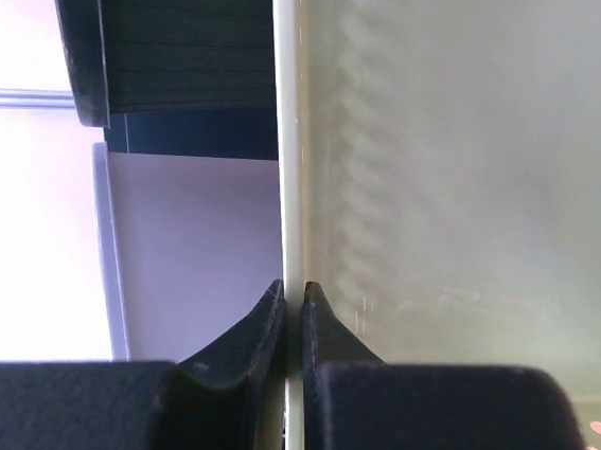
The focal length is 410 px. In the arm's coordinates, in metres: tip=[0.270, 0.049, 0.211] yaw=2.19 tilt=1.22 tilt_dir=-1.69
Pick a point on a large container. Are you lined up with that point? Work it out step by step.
Large container: pixel (475, 174)
Spot straight below the gripper: (553, 248)
Offset right in the image ~ -0.014 m
Offset up in the image ~ 0.038 m
Image right, in the arm's axes = (cos(yaw), sin(yaw)) = (cos(2.19), sin(2.19)) = (-0.580, 0.814)
Image up, in the arm's axes = (-sin(yaw), cos(yaw)) = (-0.814, -0.580)
Move = offset right * image right + offset up * image up = -0.014 * (-0.580, 0.814) + 0.038 * (-0.814, -0.580) = (-0.023, -0.033) m
Target = tip + move = (0.270, 0.049) + (-0.023, -0.033) = (0.247, 0.016) m
Distance to move = sqrt((-0.023)**2 + (-0.033)**2) = 0.040 m
Lined up (within 0.02 m)? 0.040 >= 0.02, so no
